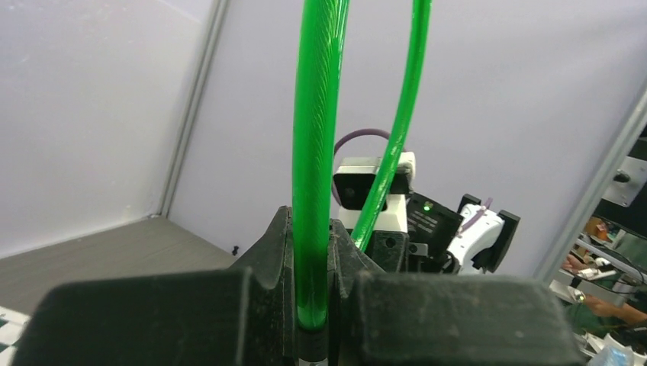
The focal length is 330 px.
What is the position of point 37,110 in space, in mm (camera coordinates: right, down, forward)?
(-533, -138, 609)

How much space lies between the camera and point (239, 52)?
921 mm

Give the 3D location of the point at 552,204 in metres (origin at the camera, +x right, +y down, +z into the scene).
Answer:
(0.518, 0.047, 0.739)

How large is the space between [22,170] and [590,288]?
51.59 inches

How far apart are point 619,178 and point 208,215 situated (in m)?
1.099

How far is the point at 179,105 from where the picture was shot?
94.1cm

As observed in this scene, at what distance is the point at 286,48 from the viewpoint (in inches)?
34.68

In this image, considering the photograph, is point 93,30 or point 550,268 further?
point 550,268

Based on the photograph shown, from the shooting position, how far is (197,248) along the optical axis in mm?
910

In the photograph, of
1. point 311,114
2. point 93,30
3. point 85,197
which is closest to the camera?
point 311,114

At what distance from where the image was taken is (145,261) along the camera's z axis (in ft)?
2.536

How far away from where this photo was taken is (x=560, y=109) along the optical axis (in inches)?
28.16

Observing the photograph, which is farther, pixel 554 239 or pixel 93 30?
pixel 554 239

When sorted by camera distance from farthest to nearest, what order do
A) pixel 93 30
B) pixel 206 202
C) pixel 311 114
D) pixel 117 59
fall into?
pixel 206 202
pixel 117 59
pixel 93 30
pixel 311 114

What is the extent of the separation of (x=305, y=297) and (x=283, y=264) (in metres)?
0.020

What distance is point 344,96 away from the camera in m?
0.850

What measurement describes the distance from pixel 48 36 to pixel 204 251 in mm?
579

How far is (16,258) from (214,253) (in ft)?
1.351

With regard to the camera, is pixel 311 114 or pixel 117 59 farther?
pixel 117 59

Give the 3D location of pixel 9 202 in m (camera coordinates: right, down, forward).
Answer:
(-0.602, 0.035, 0.626)

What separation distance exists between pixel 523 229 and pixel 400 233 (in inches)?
26.07

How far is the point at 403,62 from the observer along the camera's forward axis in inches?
31.43

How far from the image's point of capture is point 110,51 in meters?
0.690
